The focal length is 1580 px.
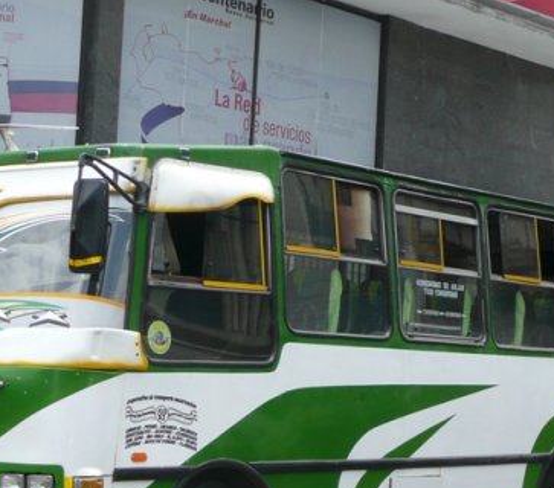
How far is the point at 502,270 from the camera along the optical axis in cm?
1111

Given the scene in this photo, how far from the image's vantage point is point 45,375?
7.90 m

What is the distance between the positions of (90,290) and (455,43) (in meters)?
13.3

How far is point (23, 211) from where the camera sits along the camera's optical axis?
8599mm

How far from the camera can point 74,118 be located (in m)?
15.8

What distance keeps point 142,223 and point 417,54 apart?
1219 cm

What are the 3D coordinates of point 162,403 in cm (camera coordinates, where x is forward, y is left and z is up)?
(821, 60, -83)

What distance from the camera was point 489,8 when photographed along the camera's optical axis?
64.7 feet

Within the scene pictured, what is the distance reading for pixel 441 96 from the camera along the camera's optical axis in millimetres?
20440

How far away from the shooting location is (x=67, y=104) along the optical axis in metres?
15.7

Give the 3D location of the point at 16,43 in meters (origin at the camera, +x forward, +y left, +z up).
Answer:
(15.50, 2.56, 1.97)

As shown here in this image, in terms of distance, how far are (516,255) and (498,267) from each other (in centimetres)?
31

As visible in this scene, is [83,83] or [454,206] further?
[83,83]

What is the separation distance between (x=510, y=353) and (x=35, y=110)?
20.9 feet

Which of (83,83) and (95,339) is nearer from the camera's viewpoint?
(95,339)

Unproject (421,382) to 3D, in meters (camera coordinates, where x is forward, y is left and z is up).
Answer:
(10.19, -0.94, -0.89)

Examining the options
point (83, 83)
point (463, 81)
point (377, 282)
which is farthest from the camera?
point (463, 81)

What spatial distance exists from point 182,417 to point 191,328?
0.49 meters

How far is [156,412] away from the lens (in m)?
8.18

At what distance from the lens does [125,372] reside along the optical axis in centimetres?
803

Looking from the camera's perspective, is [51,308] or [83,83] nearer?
[51,308]

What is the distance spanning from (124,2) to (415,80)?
16.7ft

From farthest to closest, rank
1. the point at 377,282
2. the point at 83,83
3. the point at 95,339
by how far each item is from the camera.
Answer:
the point at 83,83 → the point at 377,282 → the point at 95,339
